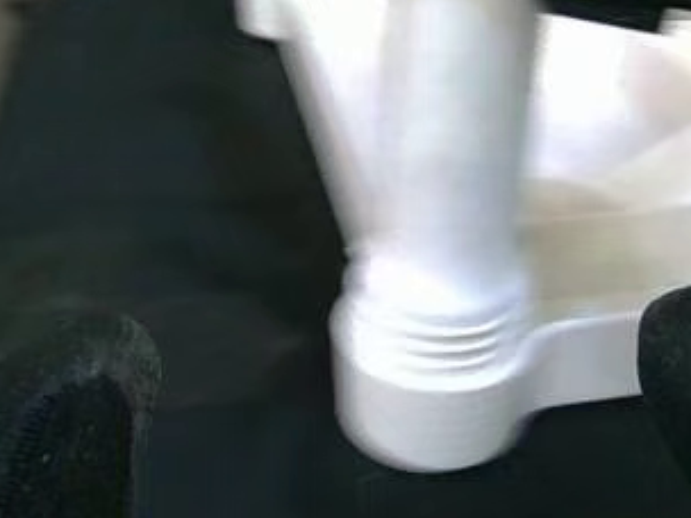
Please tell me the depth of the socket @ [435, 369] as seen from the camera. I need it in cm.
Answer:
About 25.7 centimetres.
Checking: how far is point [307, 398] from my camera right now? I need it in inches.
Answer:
About 11.3 inches.
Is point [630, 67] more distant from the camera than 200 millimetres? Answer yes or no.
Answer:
Yes.
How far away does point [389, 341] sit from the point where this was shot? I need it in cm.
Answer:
About 26.2 centimetres.
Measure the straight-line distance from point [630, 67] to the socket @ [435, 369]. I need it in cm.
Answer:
About 25.7 centimetres.
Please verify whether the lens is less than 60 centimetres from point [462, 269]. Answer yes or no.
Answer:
Yes.
